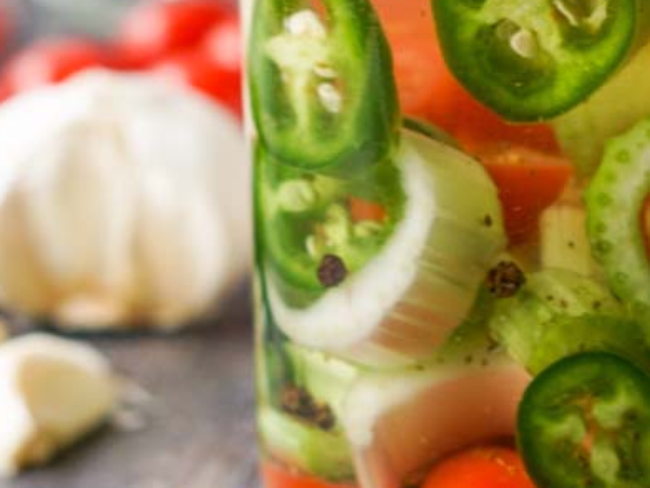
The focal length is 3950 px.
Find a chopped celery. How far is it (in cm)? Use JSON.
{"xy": [630, 201], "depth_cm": 51.9}
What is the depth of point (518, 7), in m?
0.518
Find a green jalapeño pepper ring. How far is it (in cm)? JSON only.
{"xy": [536, 30], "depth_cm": 51.8}
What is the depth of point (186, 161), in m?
0.662
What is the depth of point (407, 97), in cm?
52.9
